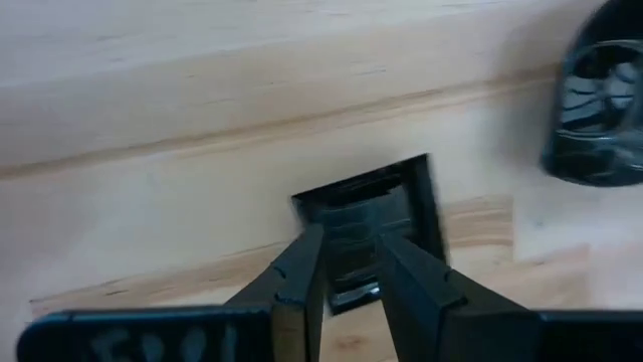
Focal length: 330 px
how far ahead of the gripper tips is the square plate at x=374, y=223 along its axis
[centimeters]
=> 4.2
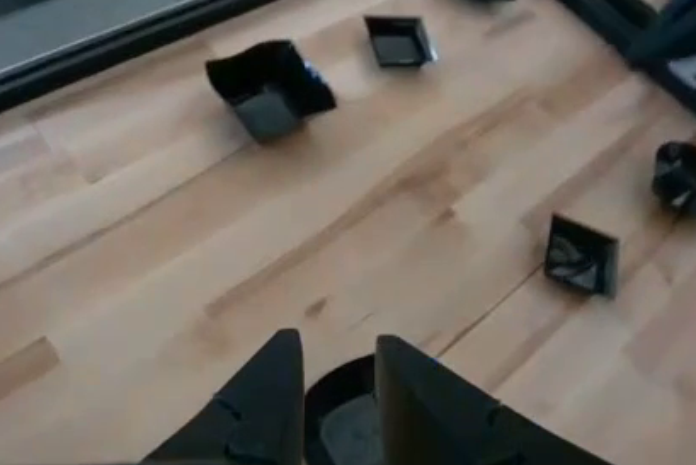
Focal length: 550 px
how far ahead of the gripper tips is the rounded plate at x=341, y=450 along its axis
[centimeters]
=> 19.8
